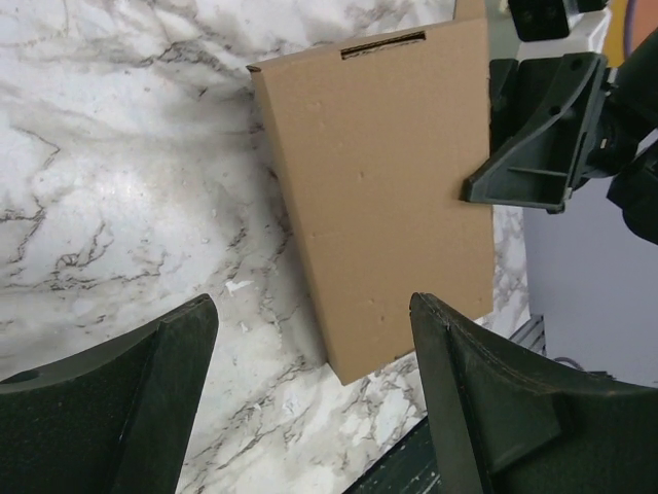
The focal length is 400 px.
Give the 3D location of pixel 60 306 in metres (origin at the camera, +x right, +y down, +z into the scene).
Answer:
(-0.115, 0.023, 0.169)

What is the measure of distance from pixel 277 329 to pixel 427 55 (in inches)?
7.20

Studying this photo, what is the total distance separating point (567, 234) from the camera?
2.324ft

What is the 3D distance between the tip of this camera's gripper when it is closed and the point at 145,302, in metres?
0.097

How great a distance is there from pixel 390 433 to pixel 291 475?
12.2 cm

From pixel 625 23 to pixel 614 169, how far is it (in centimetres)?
20.1

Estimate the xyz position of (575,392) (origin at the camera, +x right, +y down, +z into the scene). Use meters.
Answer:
(0.034, 0.020, 0.056)

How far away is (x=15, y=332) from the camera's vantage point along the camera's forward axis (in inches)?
6.18

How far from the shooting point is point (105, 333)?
182 mm

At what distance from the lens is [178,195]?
8.32 inches

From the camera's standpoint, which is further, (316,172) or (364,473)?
(364,473)

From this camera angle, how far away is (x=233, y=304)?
236 millimetres

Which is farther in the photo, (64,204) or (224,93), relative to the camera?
(224,93)

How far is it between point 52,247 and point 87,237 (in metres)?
0.014

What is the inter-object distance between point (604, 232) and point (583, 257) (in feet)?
0.177

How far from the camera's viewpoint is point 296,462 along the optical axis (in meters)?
0.271

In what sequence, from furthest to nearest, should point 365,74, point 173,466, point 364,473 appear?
point 364,473
point 365,74
point 173,466

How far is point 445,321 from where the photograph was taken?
0.366 ft

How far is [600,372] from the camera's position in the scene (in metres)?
0.704

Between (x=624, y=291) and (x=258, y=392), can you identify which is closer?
(x=258, y=392)

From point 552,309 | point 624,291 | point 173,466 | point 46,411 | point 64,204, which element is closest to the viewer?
point 46,411

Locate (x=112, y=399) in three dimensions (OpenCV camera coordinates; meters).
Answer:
(-0.043, 0.029, 0.078)

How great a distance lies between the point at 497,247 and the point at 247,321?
1.518 ft

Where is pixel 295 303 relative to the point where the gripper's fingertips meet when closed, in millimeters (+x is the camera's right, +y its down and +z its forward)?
(-18, 16, 126)

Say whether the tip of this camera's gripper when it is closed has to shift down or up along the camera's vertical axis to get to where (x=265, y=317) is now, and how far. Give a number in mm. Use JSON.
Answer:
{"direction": "down", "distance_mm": 23}

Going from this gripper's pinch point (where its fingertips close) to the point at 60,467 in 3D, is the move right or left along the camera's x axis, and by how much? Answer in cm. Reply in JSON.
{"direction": "left", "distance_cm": 3.7}

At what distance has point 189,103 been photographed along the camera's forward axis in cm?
21.7
